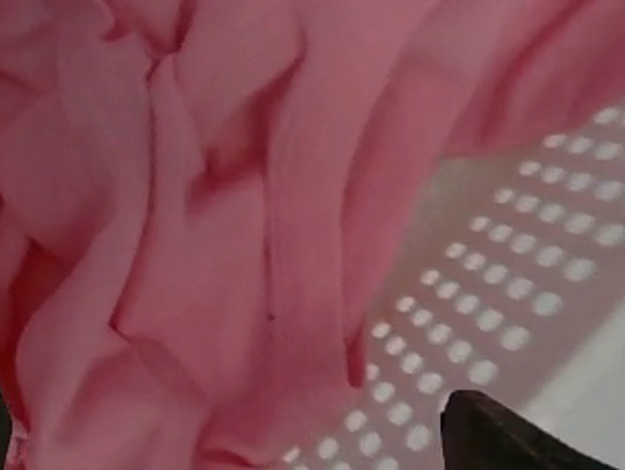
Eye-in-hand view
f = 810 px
How far is point (x=115, y=460) away from point (x=460, y=337)?
A) 2.0 cm
B) 9.8 cm
C) 0.9 cm
D) 4.5 cm
B
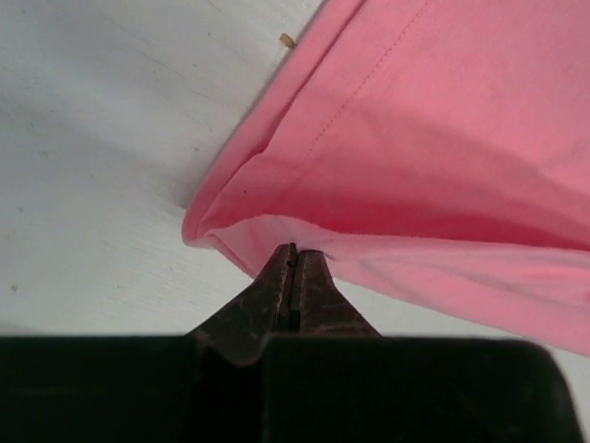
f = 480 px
How far is point (x=405, y=51) away from point (x=433, y=250)?
A) 4.6 cm
B) 9.2 cm
C) 6.5 cm
B
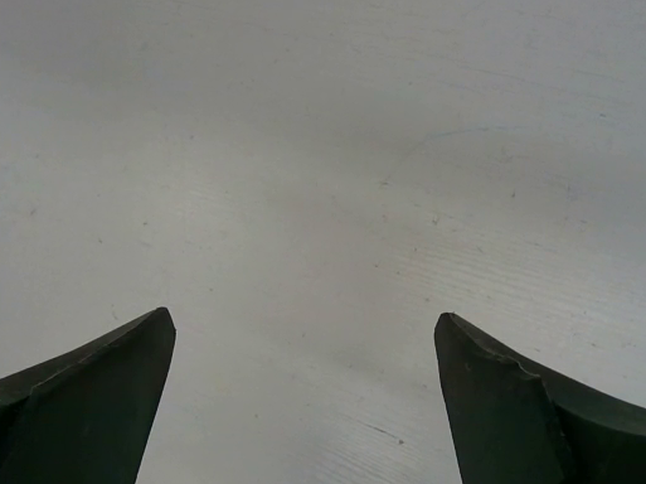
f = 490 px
How far is point (x=261, y=91) away from point (x=527, y=251)?
A) 20.5 cm
B) 32.7 cm
C) 12.8 cm
A
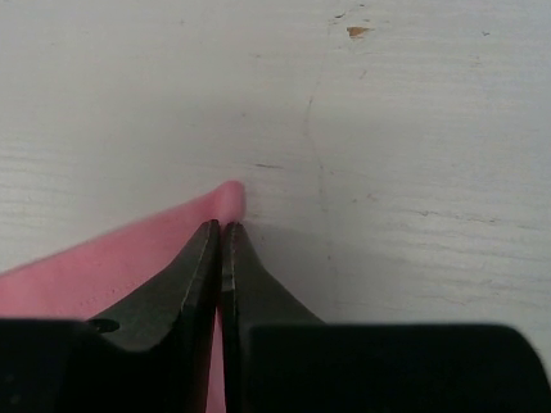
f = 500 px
How far is point (x=495, y=99) away from point (x=211, y=225)?
A) 12.8 cm
B) 6.2 cm
C) 18.3 cm
D) 8.9 cm
D
